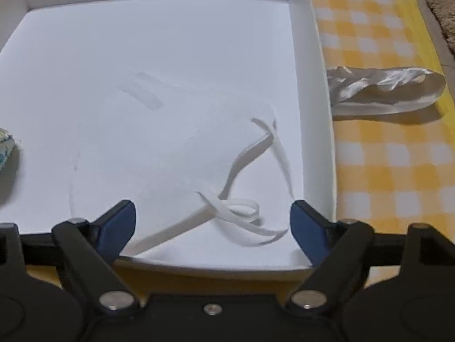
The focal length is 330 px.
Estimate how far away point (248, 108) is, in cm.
23.1
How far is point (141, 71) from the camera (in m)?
0.26
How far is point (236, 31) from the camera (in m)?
0.29
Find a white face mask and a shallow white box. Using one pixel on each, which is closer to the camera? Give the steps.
White face mask: pixel (170, 149), depth ~ 21.3 cm
Shallow white box: pixel (224, 21), depth ~ 29.5 cm
Compare the depths: 21.3 < 29.5
Answer: white face mask
